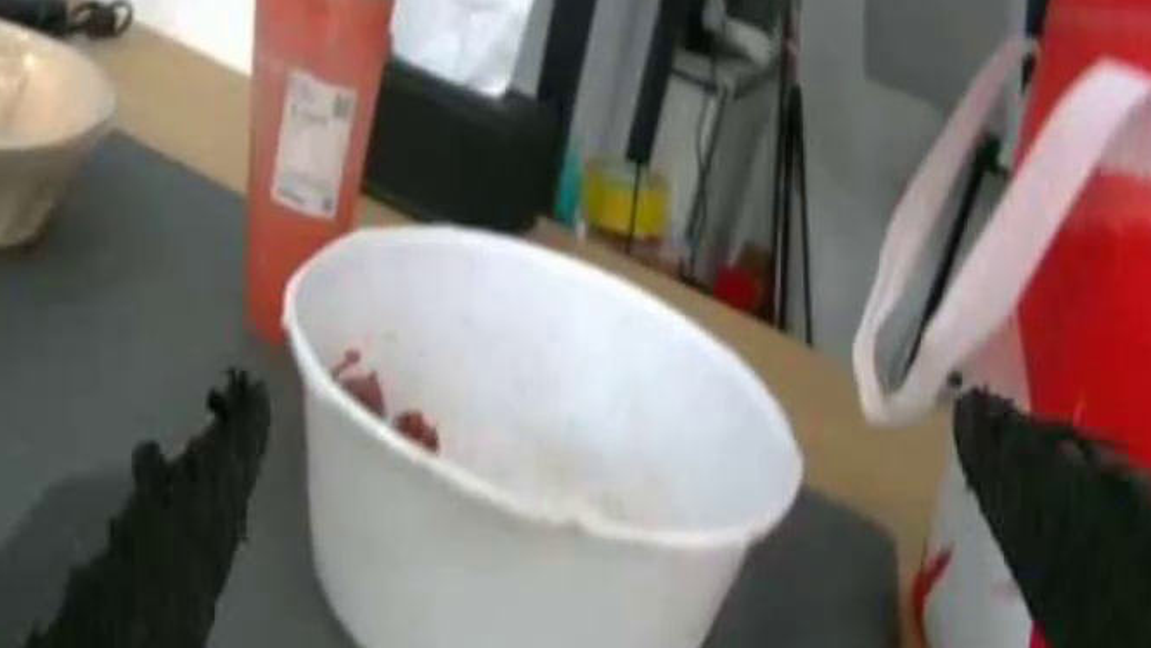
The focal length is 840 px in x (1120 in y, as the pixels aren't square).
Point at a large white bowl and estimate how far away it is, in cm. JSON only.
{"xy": [539, 574], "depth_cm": 29.6}
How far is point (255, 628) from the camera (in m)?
0.350
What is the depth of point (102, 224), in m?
0.578
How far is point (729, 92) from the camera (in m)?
2.005
